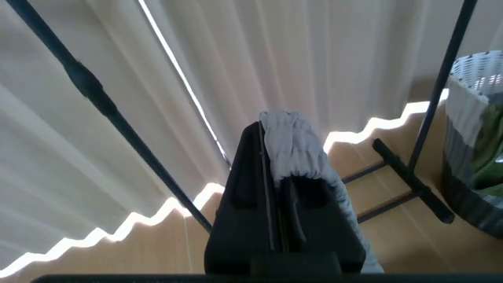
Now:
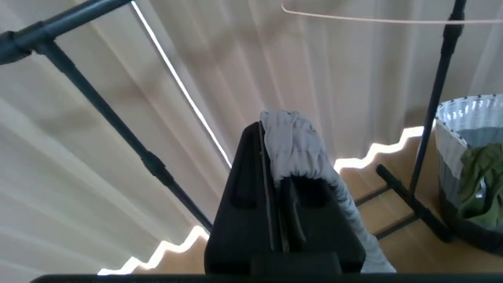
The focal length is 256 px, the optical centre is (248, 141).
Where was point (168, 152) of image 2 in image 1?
[132, 98]
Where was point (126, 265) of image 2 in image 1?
[90, 235]
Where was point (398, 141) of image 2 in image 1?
[399, 117]
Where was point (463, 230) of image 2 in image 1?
[466, 209]
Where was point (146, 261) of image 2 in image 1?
[112, 232]
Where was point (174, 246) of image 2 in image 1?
[145, 218]
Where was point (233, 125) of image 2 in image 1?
[210, 70]
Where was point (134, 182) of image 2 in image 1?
[91, 134]
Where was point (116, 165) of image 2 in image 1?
[66, 108]
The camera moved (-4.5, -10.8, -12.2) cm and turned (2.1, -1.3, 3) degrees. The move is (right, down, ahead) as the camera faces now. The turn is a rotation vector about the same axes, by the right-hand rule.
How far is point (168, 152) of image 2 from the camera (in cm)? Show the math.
In image 1: (132, 98)
Lens distortion: small
With the camera's turn undone = (132, 98) rotated by (-2.1, 1.3, -3) degrees = (138, 114)
Disparity in y = 114 - 152 = -38 px
Pixels from centre = 114 - 141 = -27 px
Depth = (focal length * move down - pixels from centre * move ahead) / disparity = (256 * (-10.8) - (-27) * (-12.2)) / (-38) = (-2764.8 - 329.4) / (-38) = -3094.2 / (-38) = 81.4 cm
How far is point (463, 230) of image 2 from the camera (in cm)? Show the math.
In image 1: (466, 209)
Lens distortion: too large to triangulate
Estimated depth: about 87.7 cm
